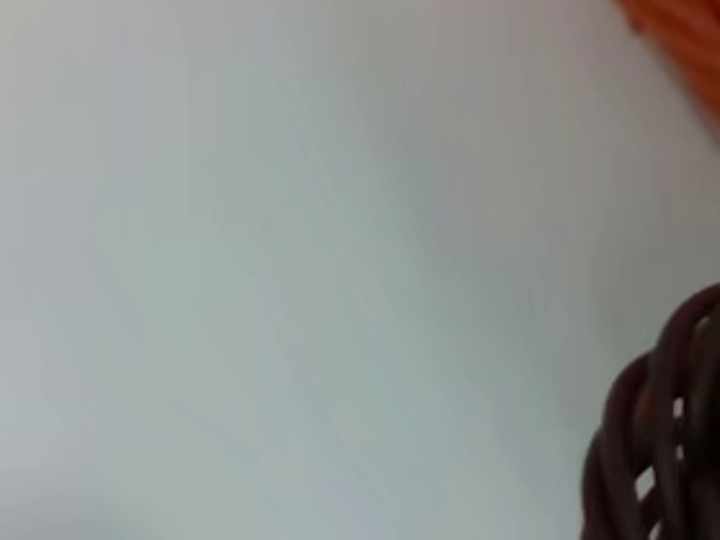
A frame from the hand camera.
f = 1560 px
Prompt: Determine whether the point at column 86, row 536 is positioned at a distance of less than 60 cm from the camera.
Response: yes

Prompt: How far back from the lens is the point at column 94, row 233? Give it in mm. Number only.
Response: 314

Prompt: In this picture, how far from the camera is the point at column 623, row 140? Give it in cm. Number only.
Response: 31.1

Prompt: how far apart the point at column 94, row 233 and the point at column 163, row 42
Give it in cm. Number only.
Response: 4.2

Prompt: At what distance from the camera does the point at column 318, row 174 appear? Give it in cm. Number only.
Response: 31.4

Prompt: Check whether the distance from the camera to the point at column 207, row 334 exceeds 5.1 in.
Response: yes

